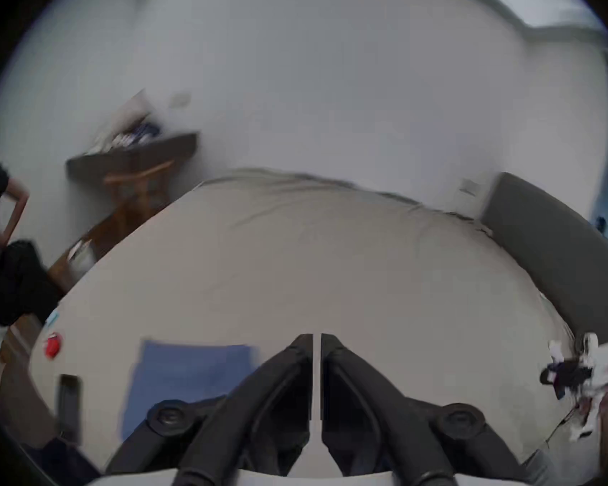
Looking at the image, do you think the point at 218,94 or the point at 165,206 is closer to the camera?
the point at 218,94

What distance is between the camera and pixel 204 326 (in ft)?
1.221

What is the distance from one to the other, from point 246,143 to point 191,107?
0.515 m

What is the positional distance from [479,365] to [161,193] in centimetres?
177.8

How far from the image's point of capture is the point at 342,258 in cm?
63.0

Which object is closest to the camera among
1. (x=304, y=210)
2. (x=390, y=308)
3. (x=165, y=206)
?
(x=390, y=308)

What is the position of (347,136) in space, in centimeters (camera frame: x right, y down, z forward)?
(25.9, -66.2, 113.9)

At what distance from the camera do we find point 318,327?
0.413 metres

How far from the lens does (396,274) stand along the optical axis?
59.8 cm

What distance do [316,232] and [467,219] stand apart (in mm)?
1378

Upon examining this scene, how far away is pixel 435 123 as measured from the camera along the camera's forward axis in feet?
3.229

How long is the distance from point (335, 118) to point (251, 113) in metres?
0.528

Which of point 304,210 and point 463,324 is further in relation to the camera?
point 304,210

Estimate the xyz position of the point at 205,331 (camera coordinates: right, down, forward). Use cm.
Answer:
(-20.3, 17.8, 36.2)

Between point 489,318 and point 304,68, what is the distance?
4.919 feet

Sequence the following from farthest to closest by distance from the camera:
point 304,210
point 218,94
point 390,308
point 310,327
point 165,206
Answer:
point 165,206 → point 218,94 → point 304,210 → point 390,308 → point 310,327

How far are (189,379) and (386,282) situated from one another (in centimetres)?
54.4

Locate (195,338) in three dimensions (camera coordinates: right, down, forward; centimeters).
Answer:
(-22.0, 18.8, 34.6)

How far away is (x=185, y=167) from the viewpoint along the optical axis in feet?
4.382

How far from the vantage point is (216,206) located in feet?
2.703

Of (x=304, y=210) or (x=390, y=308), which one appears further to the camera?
(x=304, y=210)

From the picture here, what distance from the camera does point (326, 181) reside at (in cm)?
131.4

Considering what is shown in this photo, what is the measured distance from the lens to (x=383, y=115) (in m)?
1.028
